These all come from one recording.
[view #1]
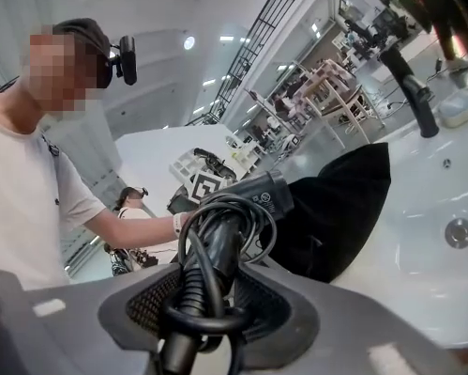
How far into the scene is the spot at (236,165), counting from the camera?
4.82 m
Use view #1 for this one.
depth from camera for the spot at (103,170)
2.26 m
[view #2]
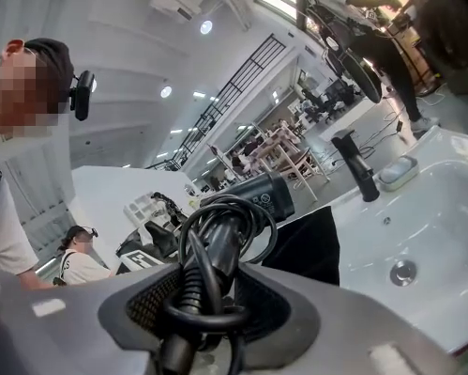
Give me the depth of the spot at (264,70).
4.62 m
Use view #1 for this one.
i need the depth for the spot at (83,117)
1.01 m
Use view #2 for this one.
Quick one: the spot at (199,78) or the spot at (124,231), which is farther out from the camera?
the spot at (199,78)
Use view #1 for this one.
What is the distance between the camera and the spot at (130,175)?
2.39 m
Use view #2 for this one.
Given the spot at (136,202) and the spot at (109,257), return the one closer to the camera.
the spot at (109,257)
